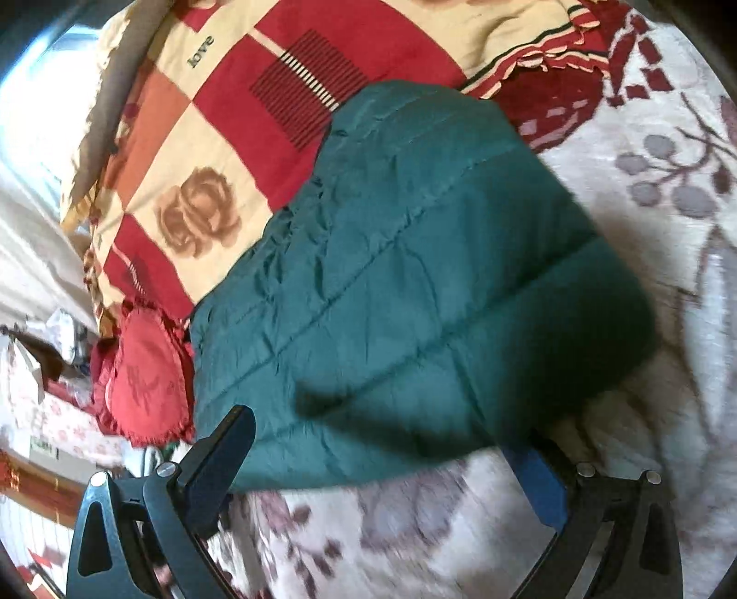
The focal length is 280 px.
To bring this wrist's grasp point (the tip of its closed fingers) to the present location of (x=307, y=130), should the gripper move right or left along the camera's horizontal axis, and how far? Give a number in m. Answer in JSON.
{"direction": "left", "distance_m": 0.074}

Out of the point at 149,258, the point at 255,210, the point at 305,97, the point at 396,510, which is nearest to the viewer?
the point at 396,510

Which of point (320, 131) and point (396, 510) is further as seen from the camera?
point (320, 131)

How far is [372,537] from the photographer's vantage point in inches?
5.22

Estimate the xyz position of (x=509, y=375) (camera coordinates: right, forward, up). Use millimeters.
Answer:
(43, 80, -15)

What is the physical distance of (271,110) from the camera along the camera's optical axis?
25.8 centimetres

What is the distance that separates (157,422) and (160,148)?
596mm

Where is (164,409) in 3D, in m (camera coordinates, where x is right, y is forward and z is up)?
(-0.490, 0.521, -0.198)

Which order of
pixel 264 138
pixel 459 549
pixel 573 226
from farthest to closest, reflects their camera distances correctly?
1. pixel 264 138
2. pixel 459 549
3. pixel 573 226

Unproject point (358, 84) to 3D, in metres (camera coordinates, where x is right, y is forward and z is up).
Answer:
(-0.014, 0.221, 0.257)

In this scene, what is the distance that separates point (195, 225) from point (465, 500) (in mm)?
491

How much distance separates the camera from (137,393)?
0.516 m

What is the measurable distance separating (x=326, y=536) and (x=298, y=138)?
1.266 feet

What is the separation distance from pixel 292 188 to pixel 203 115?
0.642 ft

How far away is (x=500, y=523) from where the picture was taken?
9.1 centimetres

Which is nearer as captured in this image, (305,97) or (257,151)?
(305,97)

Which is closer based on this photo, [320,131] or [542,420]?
[542,420]

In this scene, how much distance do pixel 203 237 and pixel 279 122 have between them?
0.735ft

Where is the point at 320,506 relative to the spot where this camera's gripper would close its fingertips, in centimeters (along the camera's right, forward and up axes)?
(-3.7, 4.1, -9.1)

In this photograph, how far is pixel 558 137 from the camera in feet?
0.455

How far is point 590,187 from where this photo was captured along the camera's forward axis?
4.27 inches

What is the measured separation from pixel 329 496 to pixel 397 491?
0.062 metres

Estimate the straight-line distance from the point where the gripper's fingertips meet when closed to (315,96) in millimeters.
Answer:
324

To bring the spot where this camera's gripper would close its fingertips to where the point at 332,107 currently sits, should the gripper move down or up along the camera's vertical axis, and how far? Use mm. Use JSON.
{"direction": "up", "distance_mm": 276}

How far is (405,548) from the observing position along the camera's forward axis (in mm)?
116

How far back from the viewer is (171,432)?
0.536m

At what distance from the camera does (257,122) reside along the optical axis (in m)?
0.269
